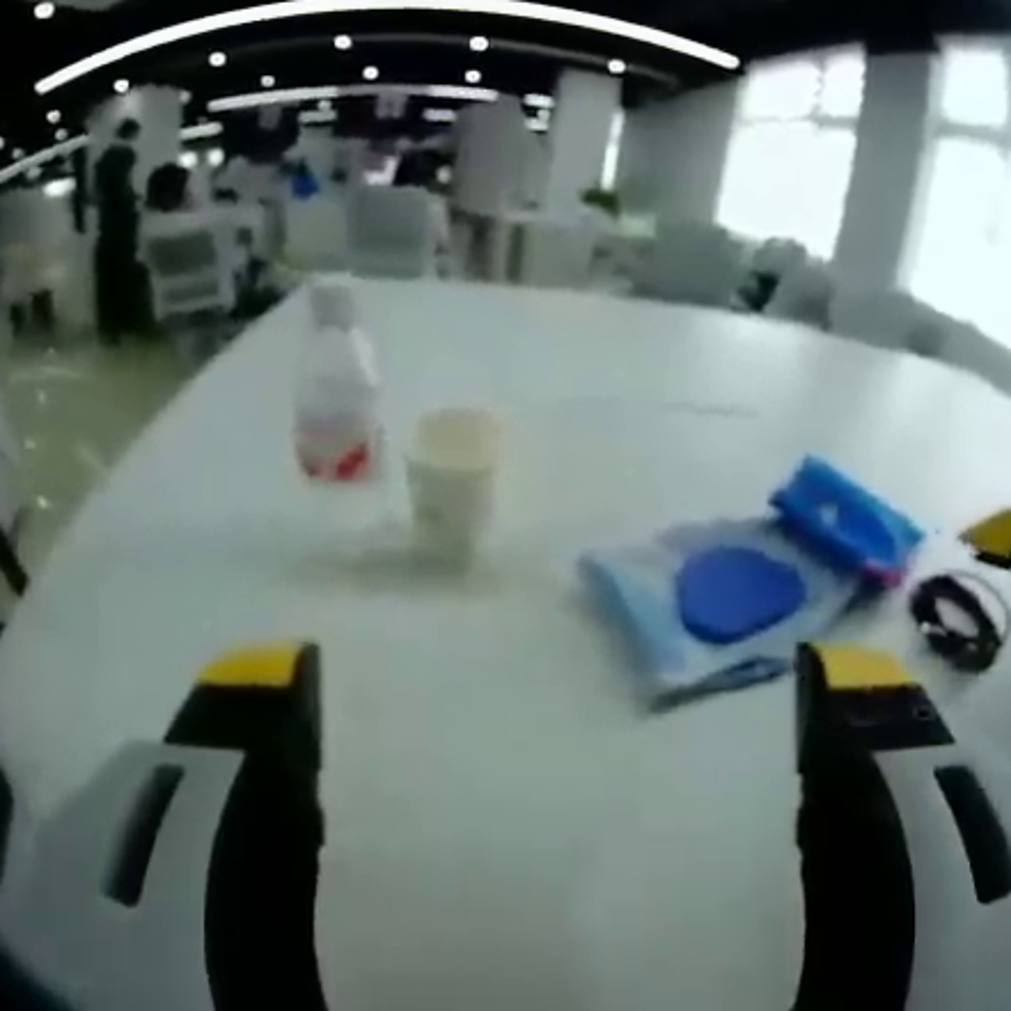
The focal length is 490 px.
Seen from the wrist camera, is moving the red label toward the blue disc a move to the right or to the left?
right

in the image, relative to the blue packet, is the red label left or right?
left

in this photo, which way does the blue packet have to slide to end up at the paper cup: right or left?
left

From this view, does the paper cup appear narrower than 8.2 cm?
Yes.

